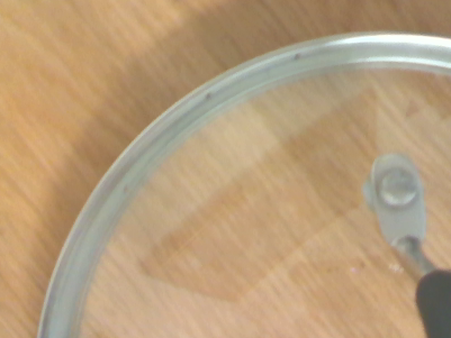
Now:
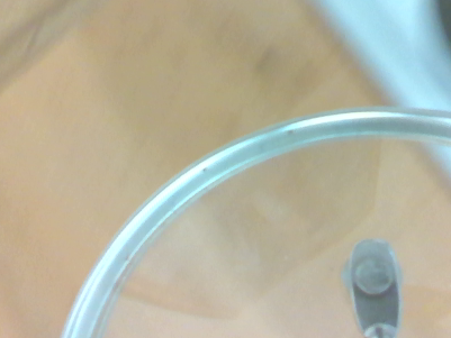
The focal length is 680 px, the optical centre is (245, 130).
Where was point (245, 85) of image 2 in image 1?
out of view
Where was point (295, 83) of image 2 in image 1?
out of view
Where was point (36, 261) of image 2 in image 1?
out of view
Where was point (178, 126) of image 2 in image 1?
out of view
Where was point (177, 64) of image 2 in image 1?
out of view
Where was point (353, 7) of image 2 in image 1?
out of view
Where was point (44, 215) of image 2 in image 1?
out of view
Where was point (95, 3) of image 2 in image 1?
out of view
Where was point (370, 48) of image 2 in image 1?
out of view
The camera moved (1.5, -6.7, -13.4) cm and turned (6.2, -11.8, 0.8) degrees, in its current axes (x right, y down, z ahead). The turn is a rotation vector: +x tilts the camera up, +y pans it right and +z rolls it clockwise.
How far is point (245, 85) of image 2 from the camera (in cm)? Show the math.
Match in image 1: out of view, so can't triangulate
Depth by eye ≈ 35.2 cm
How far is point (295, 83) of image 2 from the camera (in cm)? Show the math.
Match in image 1: out of view, so can't triangulate
Depth by eye ≈ 34.8 cm
